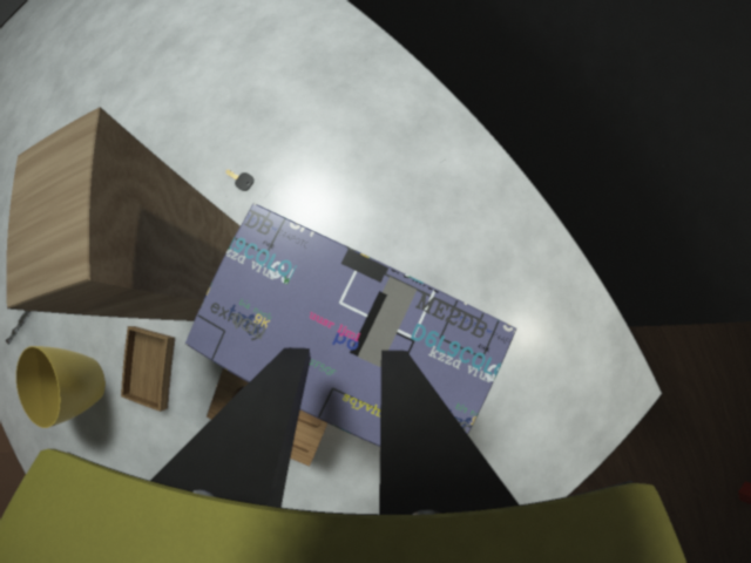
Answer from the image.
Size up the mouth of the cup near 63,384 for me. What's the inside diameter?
3.4 inches.
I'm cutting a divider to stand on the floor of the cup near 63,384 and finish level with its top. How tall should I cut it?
3.5 inches.
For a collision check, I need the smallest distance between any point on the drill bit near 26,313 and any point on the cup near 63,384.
4.5 inches.
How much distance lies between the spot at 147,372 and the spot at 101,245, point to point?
11.2 inches.
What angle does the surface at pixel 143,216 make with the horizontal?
90 degrees.
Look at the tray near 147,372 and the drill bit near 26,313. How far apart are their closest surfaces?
8.0 inches.
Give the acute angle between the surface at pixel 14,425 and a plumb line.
90 degrees.
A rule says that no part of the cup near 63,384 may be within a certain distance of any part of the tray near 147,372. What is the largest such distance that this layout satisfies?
1.4 inches.
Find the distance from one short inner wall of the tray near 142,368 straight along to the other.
3.1 inches.
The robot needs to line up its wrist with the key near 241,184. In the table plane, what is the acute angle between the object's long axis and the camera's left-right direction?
32 degrees.
